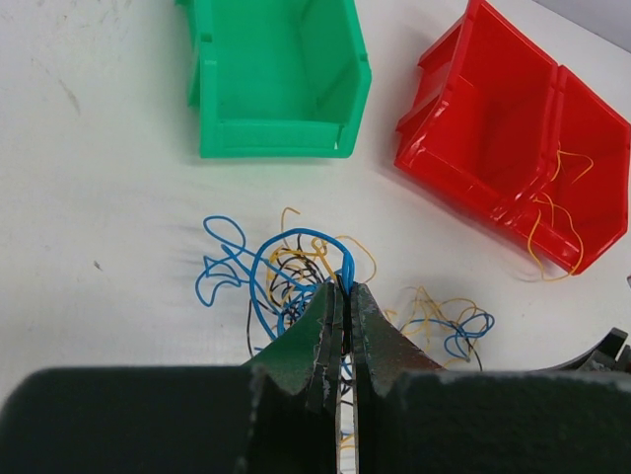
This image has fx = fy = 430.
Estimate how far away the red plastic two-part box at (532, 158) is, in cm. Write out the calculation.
Actual size ~ 26.9 cm
Edge pixels: (419, 65), (623, 233)
Size in the image = sqrt((623 - 419)**2 + (233 - 65)**2) = 264 px
Distance from the camera = focal length * actual size / size in the image = 430 * 26.9 / 264 = 43.8 cm
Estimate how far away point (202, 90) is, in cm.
26.9
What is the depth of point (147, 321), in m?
0.283
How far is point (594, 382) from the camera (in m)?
0.032
